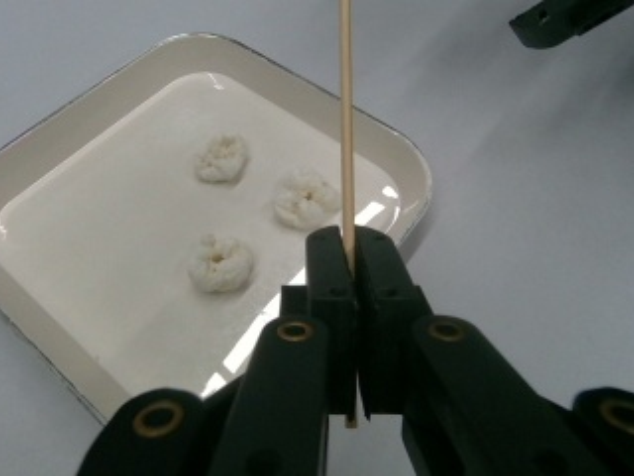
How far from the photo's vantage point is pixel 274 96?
0.682ft

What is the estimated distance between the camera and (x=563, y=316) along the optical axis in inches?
6.54

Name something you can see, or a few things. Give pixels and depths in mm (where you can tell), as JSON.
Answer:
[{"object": "thin wooden skewer", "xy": [347, 119]}, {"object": "dough ball", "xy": [220, 264], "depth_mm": 156}, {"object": "white tray", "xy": [8, 169], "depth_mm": 173}]

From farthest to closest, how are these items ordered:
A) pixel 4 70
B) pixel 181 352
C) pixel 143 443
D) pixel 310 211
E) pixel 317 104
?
pixel 4 70, pixel 317 104, pixel 310 211, pixel 181 352, pixel 143 443

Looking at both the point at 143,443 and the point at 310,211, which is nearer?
the point at 143,443

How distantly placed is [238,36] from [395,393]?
0.222 m

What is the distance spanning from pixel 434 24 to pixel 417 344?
0.771 ft

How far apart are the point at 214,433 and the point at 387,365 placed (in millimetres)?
31

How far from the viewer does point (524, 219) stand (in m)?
0.186

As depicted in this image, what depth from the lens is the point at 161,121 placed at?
0.663 feet

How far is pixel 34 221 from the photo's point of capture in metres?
0.174

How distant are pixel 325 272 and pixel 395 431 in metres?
0.087

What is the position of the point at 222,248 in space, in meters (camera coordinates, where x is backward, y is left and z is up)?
(-0.159, 0.035, -0.004)

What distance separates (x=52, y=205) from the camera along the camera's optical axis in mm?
178

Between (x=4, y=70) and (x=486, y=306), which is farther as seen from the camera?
(x=4, y=70)

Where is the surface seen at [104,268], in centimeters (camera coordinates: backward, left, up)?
(-16.5, 8.4, -1.2)

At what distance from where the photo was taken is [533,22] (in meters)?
0.166

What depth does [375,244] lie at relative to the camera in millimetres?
93
